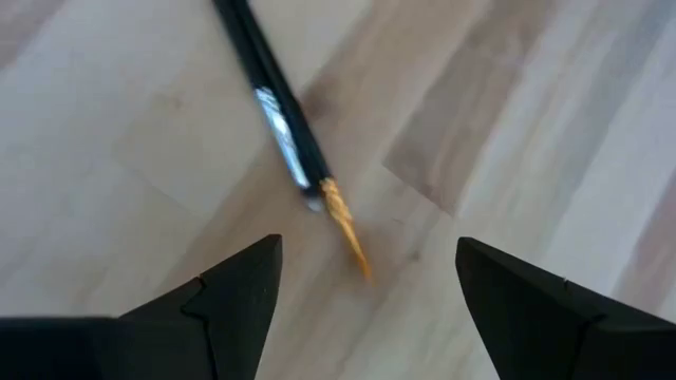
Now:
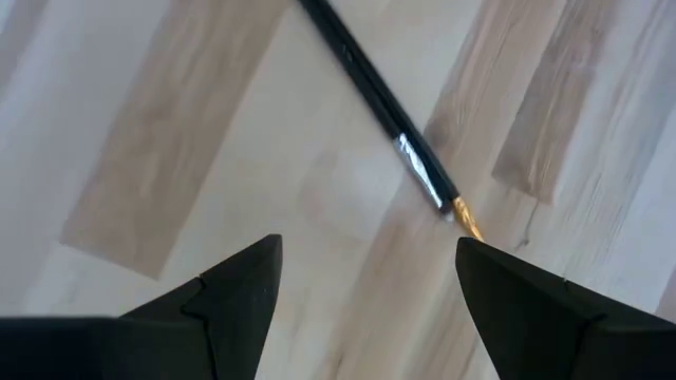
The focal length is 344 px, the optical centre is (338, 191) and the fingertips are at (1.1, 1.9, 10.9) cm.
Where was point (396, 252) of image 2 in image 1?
[239, 237]
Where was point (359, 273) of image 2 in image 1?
[182, 258]
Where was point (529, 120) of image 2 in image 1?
[438, 108]
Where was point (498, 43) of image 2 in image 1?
[409, 14]
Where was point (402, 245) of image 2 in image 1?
[249, 229]
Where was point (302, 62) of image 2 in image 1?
out of view
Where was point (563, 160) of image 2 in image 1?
[475, 165]
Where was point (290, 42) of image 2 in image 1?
out of view
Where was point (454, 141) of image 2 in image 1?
[339, 114]
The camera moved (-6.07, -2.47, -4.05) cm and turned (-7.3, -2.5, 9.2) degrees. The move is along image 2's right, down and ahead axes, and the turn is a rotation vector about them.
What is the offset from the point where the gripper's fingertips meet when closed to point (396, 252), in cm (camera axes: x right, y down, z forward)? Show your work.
Match in image 1: (239, 237)
Lens distortion: small
Without the rotation = (239, 237) rotated by (7.3, 2.5, -9.2) degrees = (261, 206)
Shift in x = 261 - 396 = -135 px
Pixels from centre = 261 - 338 = -77 px
Depth = (focal length · move right - pixels from centre · move ahead) / shift = (344 · (-6.07) - (-77) · (-4.05)) / (-135) = (-2088.08 - 311.85) / (-135) = -2399.93 / (-135) = 17.8 cm
Right of the camera = (x - centre x) · depth / focal length = (396 - 338) · 17.8 / 344 = 3.0 cm
Down from the camera = (y - centre y) · depth / focal length = (252 - 191) · 17.8 / 344 = 3.2 cm
Offset = (right, down, depth) - fingertips = (3.0, 3.2, 17.8) - (1.1, 1.9, 10.9) = (1.9, 1.3, 6.9) cm
Between the fingers? no
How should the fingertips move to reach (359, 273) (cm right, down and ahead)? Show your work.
Match in image 1: (182, 258)
Lens distortion: small
Without the rotation = (182, 258) rotated by (7.3, 2.5, -9.2) degrees = (211, 235)
Shift in x = 211 - 359 = -148 px
Pixels from centre = 211 - 338 = -127 px
Depth = (focal length · move right - pixels from centre · move ahead) / shift = (344 · (-6.07) - (-127) · (-4.05)) / (-148) = (-2088.08 - 514.35) / (-148) = -2602.43 / (-148) = 17.6 cm
Right of the camera = (x - centre x) · depth / focal length = (359 - 338) · 17.6 / 344 = 1.1 cm
Down from the camera = (y - centre y) · depth / focal length = (273 - 191) · 17.6 / 344 = 4.2 cm
Offset = (right, down, depth) - fingertips = (1.1, 4.2, 17.6) - (1.1, 1.9, 10.9) = (0.0, 2.3, 6.7) cm
Between the fingers? no
